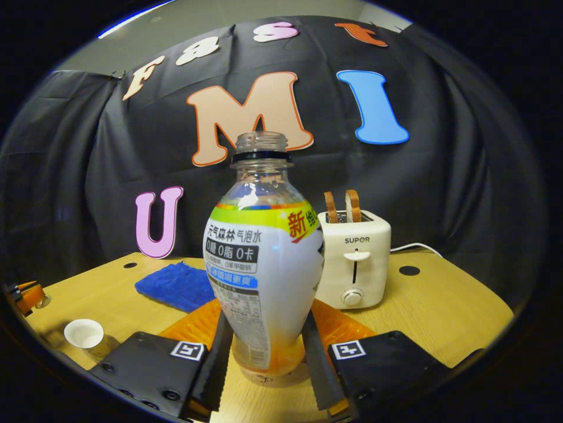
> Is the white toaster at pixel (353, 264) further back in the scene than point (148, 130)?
no
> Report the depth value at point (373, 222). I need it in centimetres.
approx. 28cm
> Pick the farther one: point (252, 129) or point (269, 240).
point (252, 129)
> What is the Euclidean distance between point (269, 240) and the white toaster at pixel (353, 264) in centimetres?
approx. 25cm
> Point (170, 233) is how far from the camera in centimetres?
approx. 62cm
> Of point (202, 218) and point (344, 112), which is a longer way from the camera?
point (202, 218)
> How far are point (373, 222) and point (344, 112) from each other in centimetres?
approx. 40cm
